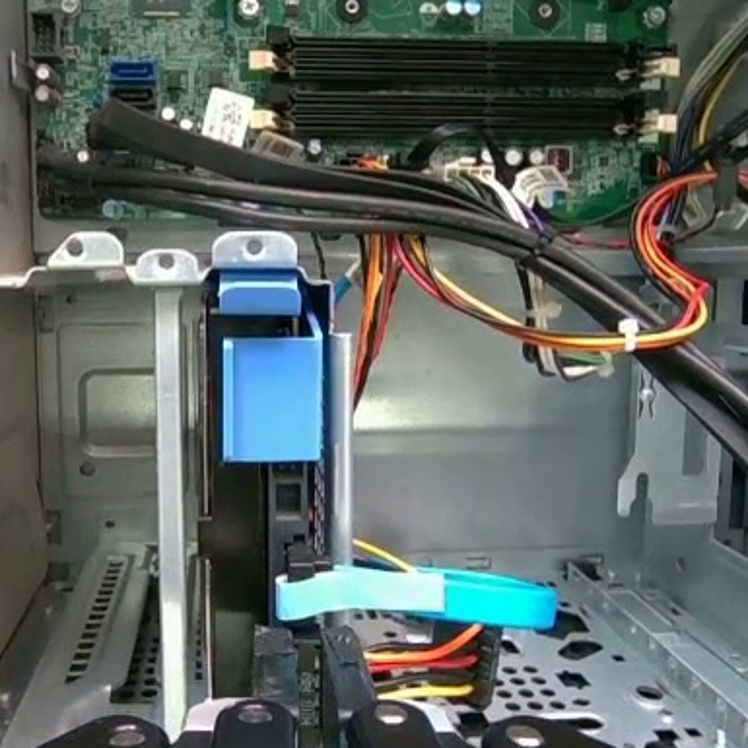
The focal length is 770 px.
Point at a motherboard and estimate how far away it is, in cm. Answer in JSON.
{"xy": [368, 4], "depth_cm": 28.9}
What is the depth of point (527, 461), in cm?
33.1
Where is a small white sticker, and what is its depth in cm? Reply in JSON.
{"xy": [230, 111], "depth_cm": 22.3}
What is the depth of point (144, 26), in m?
0.285
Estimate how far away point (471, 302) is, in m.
0.234
